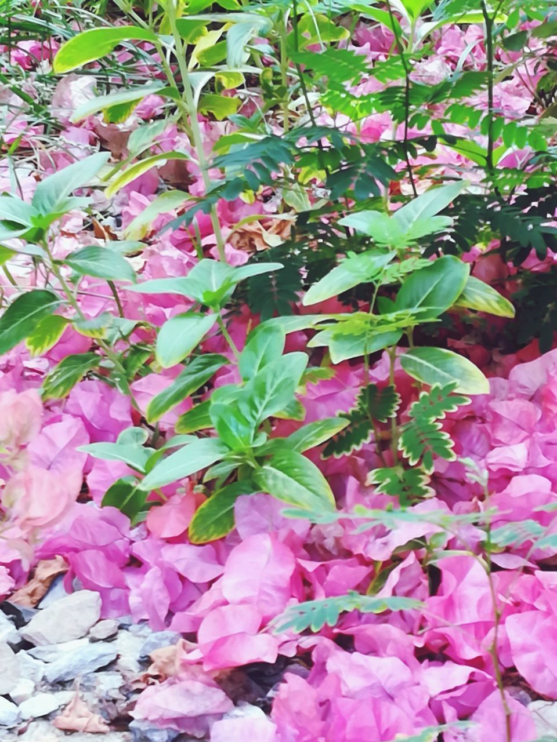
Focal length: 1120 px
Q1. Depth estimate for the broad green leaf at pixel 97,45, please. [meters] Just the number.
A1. 0.633

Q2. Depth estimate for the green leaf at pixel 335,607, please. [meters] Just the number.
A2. 0.404

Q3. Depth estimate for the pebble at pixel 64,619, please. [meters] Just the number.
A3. 0.530

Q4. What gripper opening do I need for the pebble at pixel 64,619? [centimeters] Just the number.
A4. 2.0

